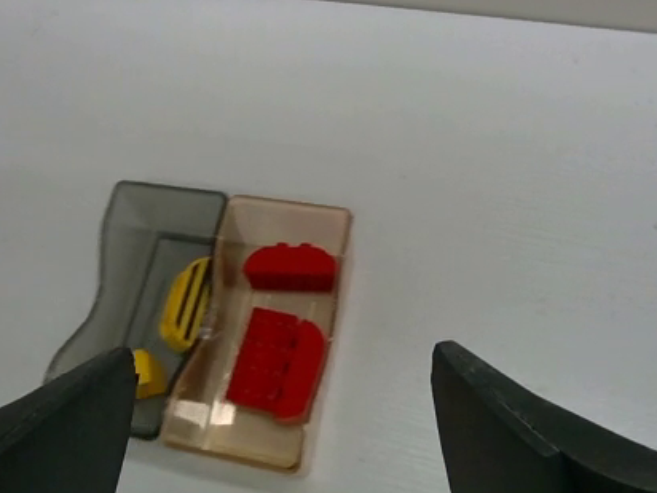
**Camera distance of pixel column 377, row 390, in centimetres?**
40.1 cm.

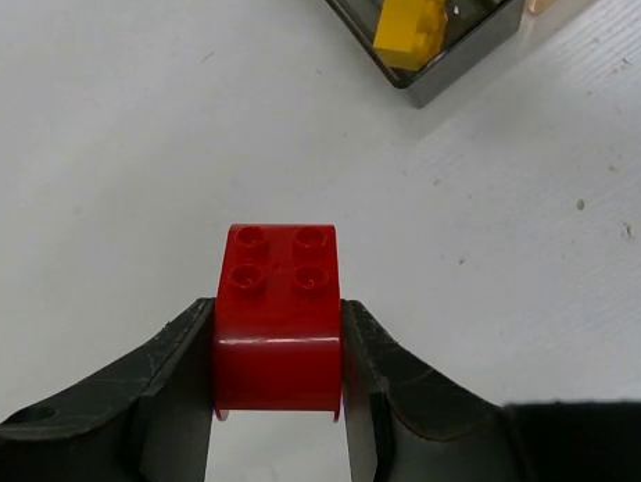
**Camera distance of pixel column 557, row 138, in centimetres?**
30.5 cm.

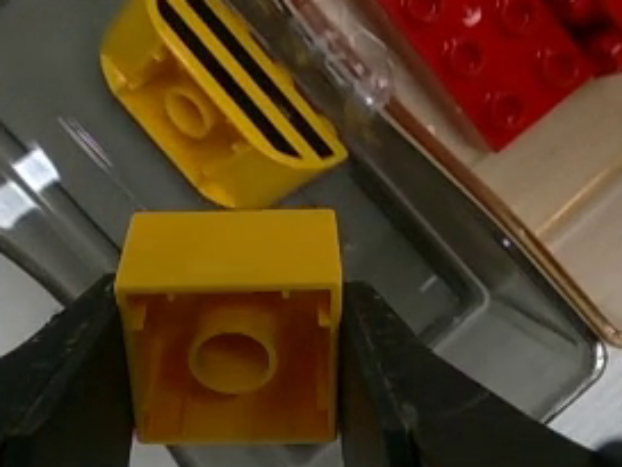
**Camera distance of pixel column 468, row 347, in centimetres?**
23.5 cm.

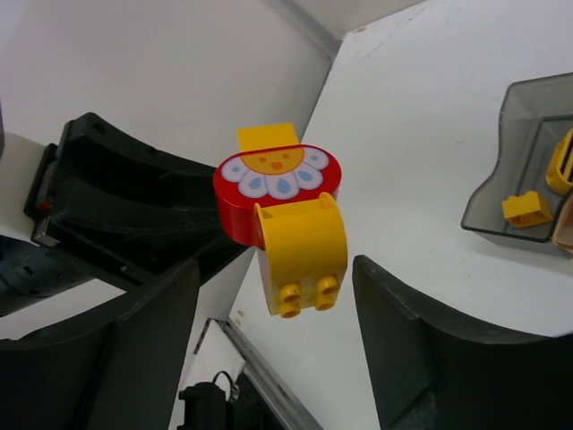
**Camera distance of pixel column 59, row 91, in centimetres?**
62.7 cm.

